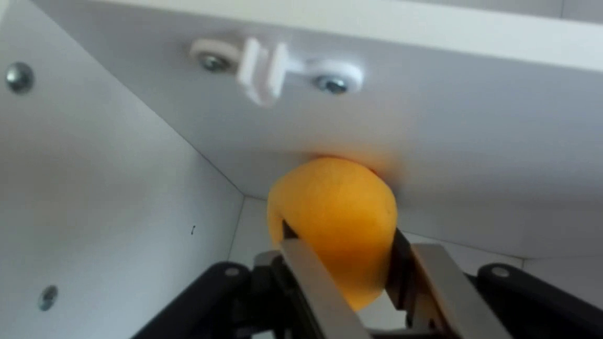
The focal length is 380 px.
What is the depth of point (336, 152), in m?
0.151
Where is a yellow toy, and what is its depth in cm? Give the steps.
Position in the image: (332, 199)
Opposite edges: (284, 175), (389, 261)
Size in pixels = sqrt((389 - 284)**2 + (261 - 175)**2) = 136 px
Real size ~ 5.1 cm
Distance = focal length * real size / size in pixels = 380 * 5.1 / 136 = 14.2 cm
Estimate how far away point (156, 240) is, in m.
0.193
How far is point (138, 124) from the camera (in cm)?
15.3
